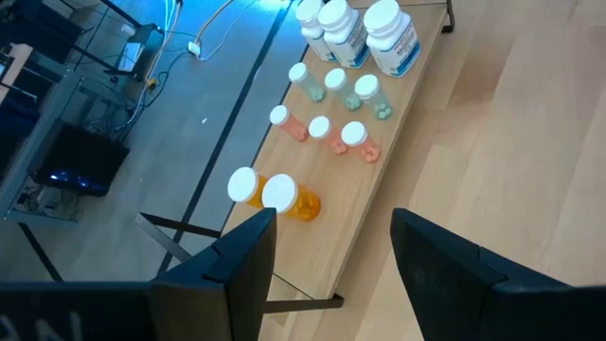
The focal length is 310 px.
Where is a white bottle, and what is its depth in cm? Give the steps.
Position in the image: (392, 41)
Edges: (370, 48), (413, 27)
Apparent span = √((413 - 370)² + (48 - 27)²) = 48 px
Actual span ≈ 5.2 cm
Depth = focal length · actual span / apparent span = 310 · 5.2 / 48 = 33.6 cm
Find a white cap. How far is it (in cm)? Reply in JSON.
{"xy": [278, 197], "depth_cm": 33.9}
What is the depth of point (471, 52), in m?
0.401
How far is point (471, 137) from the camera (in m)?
0.364
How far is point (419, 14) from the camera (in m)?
0.407
